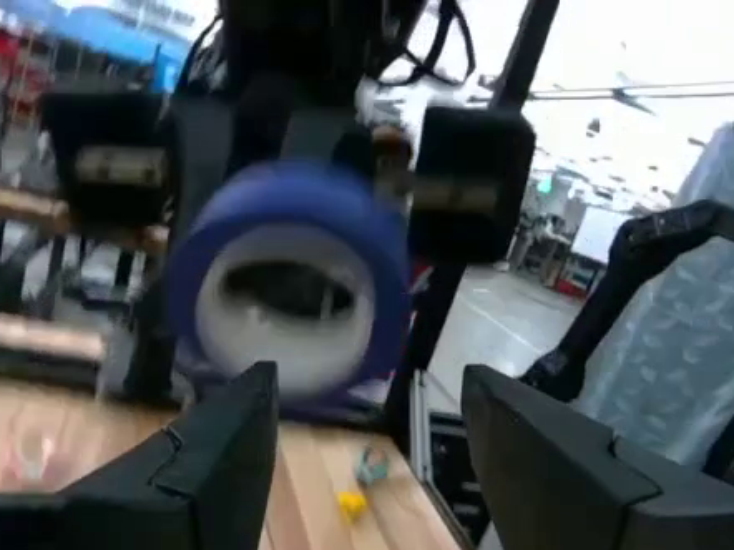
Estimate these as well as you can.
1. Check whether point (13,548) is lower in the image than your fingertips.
yes
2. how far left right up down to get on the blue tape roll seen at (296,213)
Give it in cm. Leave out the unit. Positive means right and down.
(-1.7, -3.2)
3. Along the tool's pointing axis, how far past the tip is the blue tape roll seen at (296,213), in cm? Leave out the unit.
2.9
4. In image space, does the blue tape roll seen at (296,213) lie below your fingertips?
no
